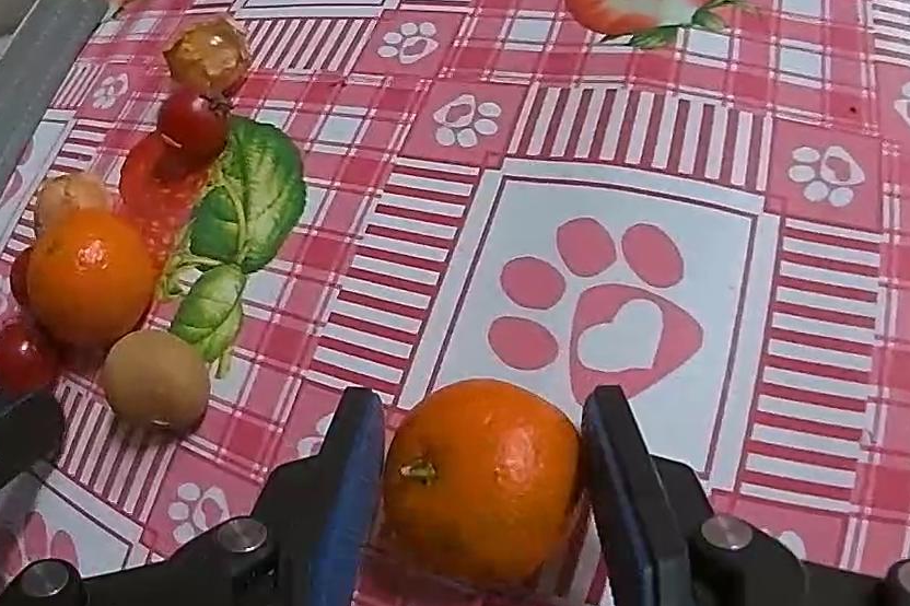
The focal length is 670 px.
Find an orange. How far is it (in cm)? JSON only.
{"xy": [481, 479], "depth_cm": 9.8}
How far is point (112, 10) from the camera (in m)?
0.27
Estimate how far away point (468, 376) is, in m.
0.15
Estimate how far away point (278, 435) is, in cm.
15.2
